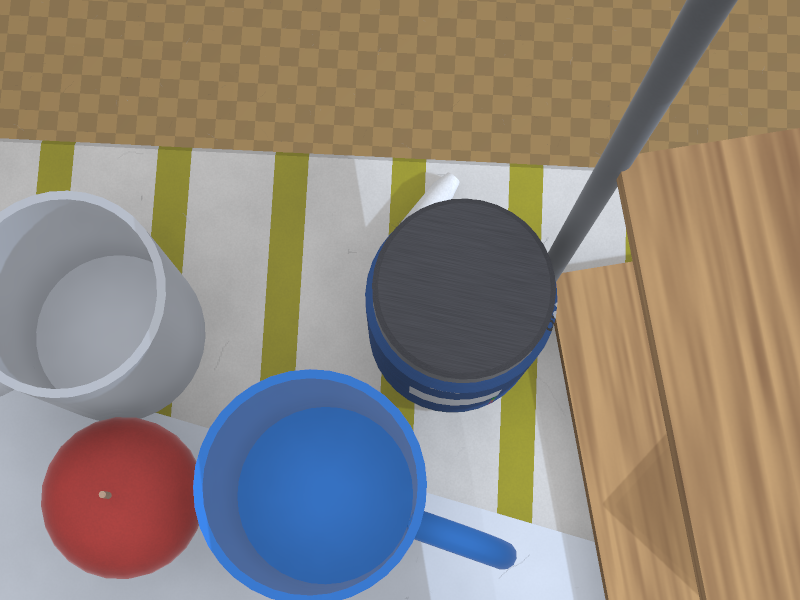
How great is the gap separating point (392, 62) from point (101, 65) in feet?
1.091

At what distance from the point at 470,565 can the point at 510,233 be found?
15.1cm

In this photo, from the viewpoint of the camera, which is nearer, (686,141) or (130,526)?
(130,526)

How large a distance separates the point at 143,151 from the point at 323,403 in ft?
0.437

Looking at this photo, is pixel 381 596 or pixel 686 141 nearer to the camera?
pixel 381 596

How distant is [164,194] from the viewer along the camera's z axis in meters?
0.563

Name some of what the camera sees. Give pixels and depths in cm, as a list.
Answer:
- mug [320, 490]: 53.7 cm

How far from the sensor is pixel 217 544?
43.5cm

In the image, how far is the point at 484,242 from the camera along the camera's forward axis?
45.6 cm

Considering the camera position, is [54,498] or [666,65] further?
[54,498]

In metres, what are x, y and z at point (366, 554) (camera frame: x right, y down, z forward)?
(-0.013, 0.100, 0.533)

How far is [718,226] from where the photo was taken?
0.374 meters

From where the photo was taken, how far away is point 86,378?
1.786ft

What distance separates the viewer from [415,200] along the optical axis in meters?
0.563

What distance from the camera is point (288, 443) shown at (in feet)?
1.773

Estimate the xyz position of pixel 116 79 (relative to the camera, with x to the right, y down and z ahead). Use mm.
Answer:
(-323, -251, 1548)

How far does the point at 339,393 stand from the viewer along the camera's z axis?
48.2 cm

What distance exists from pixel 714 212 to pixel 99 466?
0.241 metres
